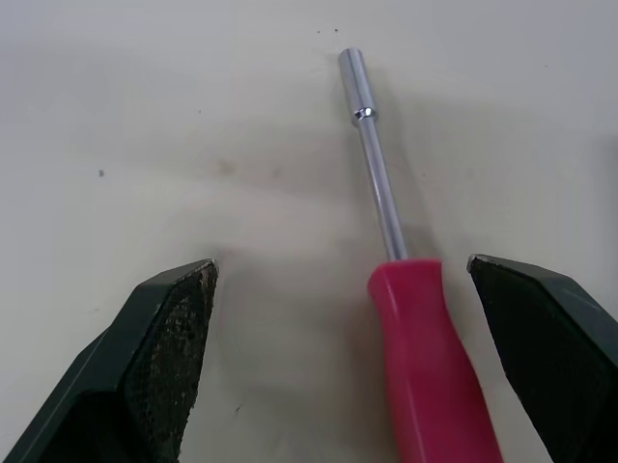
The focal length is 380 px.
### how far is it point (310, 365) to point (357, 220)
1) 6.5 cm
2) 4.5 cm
2

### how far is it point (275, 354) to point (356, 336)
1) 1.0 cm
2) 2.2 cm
2

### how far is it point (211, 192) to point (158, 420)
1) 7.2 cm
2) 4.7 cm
1

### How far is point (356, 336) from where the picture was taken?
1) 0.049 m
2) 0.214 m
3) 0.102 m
3

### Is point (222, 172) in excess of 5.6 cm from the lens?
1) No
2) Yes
2

